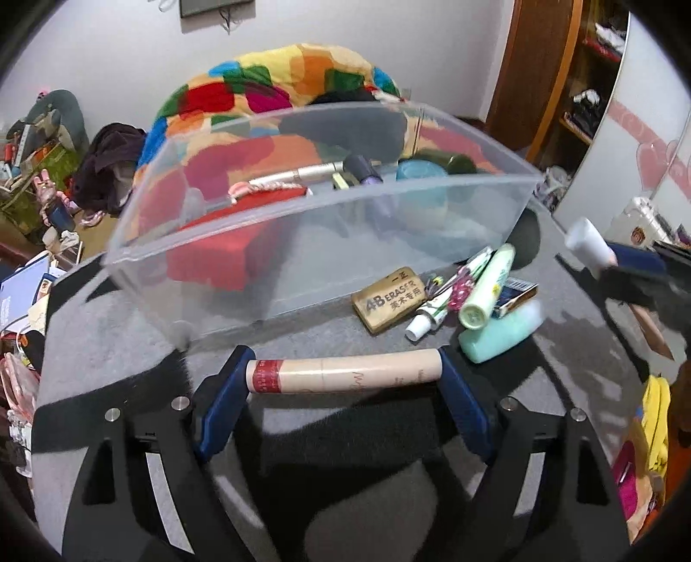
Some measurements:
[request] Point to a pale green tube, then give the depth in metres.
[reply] (488, 285), 0.127 meters
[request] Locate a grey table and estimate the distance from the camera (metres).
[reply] (130, 346), 0.126 meters
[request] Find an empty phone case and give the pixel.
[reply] I can't answer that: there isn't an empty phone case in the photo.
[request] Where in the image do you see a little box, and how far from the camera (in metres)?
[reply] (516, 292), 0.144 meters
